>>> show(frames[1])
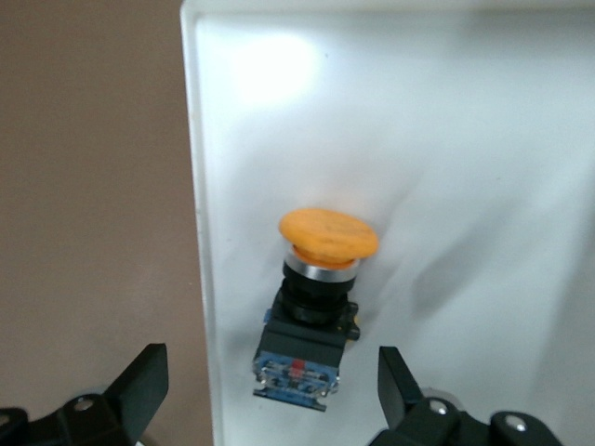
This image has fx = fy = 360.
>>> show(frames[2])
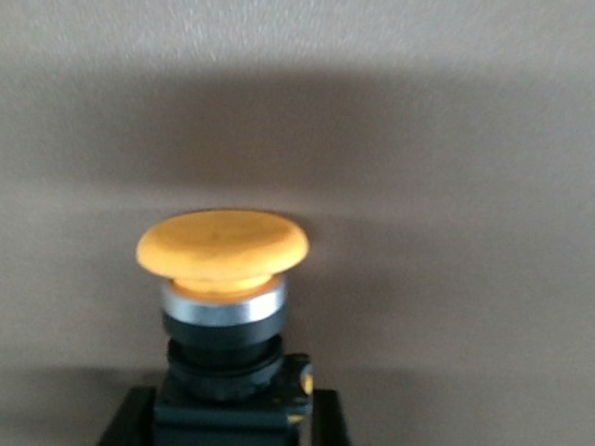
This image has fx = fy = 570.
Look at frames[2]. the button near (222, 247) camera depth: 13 cm.
